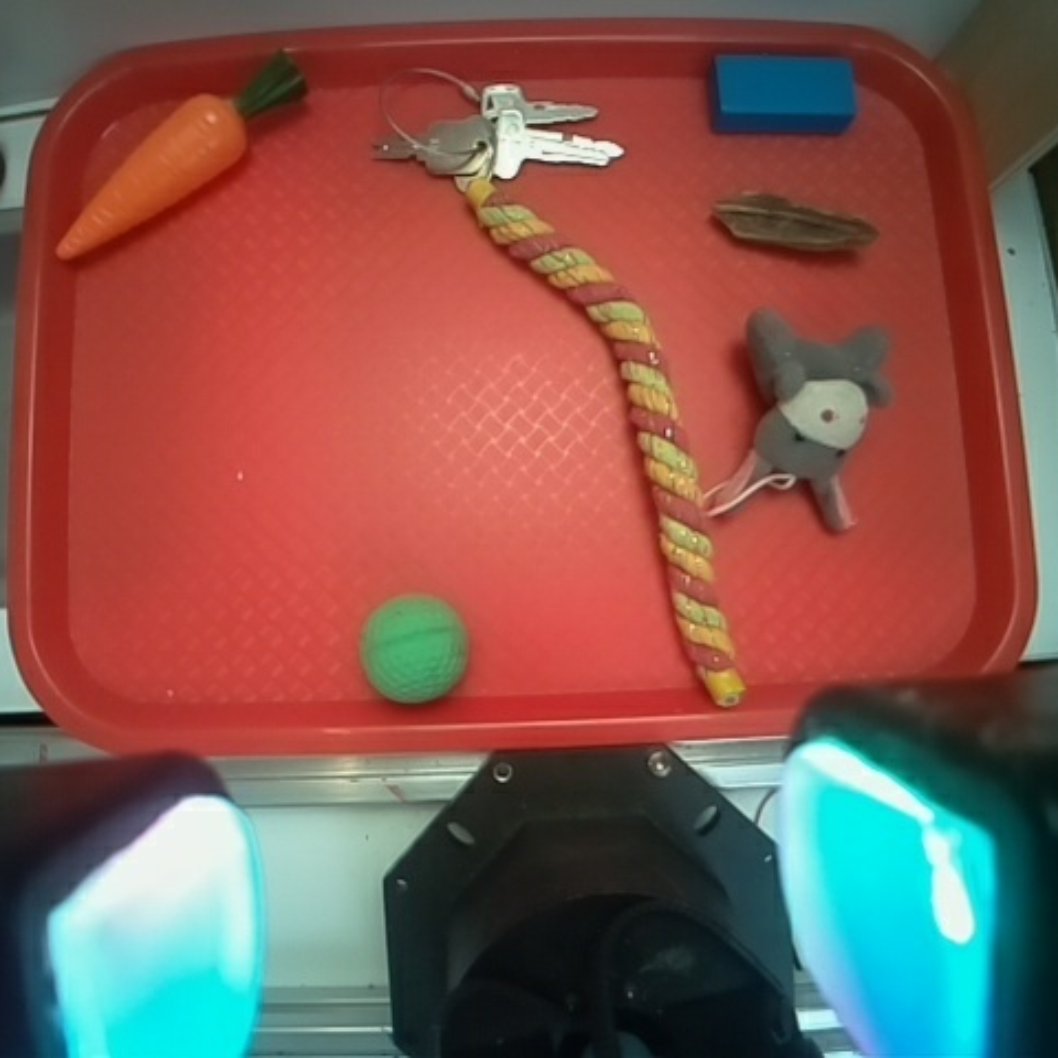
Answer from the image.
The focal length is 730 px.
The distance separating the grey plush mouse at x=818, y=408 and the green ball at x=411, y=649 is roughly 16.6 cm.
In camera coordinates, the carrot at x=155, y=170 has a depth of 27.8 cm.
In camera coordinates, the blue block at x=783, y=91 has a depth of 29.1 cm.
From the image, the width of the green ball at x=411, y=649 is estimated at 3.7 cm.
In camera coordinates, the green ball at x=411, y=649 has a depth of 24.4 cm.
